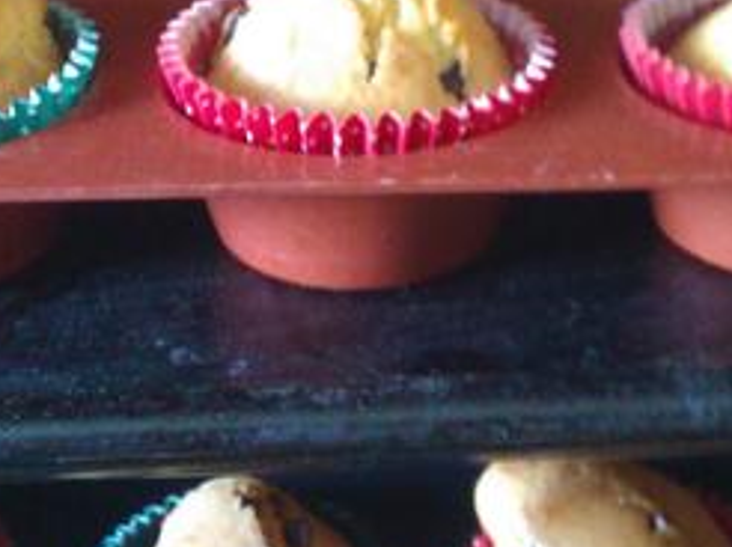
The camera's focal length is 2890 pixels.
Q1. Give me the depth of the red paper cupcake liner seen at (349,126). (Unit: cm)
A1. 49.1 cm

Q2. How far does the red paper cupcake liner seen at (349,126) sit from the spot at pixel (718,379) (cm)?
A2. 7.6 cm

Q3. Estimate the distance from the camera to the spot at pixel (718,379). (Unit: cm)
A3. 48.4 cm

Q4. Say the depth of the spot at pixel (358,245). (Unit: cm)
A4. 50.5 cm

Q5. need distance the spot at pixel (180,224) to the spot at pixel (358,245)
(Unit: cm)
A5. 4.3 cm

Q6. What's the depth to the spot at pixel (212,254) (cm)?
A6. 52.4 cm

Q7. What's the range from the camera to the spot at pixel (180,224) (cm)?
A7. 53.2 cm

